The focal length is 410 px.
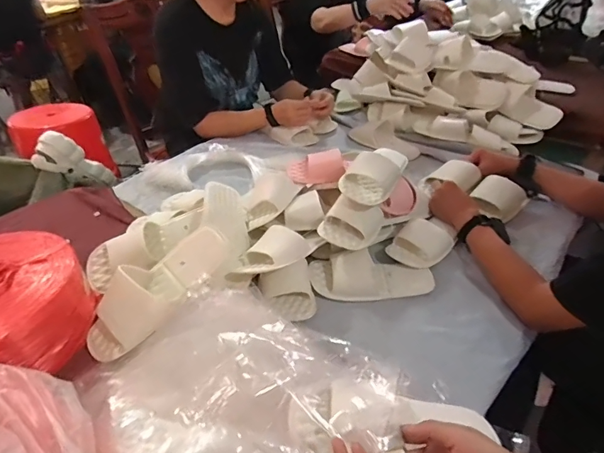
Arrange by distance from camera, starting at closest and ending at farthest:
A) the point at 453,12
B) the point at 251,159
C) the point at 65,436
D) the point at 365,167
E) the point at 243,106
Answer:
the point at 65,436 → the point at 365,167 → the point at 251,159 → the point at 243,106 → the point at 453,12

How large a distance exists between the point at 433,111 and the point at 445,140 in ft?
0.478

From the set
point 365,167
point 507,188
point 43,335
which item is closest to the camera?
point 43,335

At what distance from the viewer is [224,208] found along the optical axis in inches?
30.17

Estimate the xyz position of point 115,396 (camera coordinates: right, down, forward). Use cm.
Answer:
(-25.3, 23.2, 57.3)

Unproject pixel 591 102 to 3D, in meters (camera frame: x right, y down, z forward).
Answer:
(0.836, -0.359, 1.155)

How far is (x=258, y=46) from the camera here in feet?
4.201

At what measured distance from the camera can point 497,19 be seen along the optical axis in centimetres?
147.1

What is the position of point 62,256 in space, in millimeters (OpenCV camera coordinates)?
(-384, 48, 680)

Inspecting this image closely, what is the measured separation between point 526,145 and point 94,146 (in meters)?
1.266

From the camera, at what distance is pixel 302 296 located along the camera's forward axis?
73.0cm

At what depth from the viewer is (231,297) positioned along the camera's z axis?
620 mm

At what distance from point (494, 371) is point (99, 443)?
57.3 centimetres

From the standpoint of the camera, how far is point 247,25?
4.033 ft

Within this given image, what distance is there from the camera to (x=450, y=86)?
44.74 inches

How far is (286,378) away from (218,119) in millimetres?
876

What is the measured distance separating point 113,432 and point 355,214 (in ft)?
1.609

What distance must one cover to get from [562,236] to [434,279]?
0.278 meters

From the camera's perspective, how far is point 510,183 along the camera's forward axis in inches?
33.89

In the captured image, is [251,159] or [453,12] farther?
[453,12]

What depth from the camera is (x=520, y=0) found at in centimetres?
169.4

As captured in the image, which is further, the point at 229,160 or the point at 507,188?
the point at 229,160

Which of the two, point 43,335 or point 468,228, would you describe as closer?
point 43,335
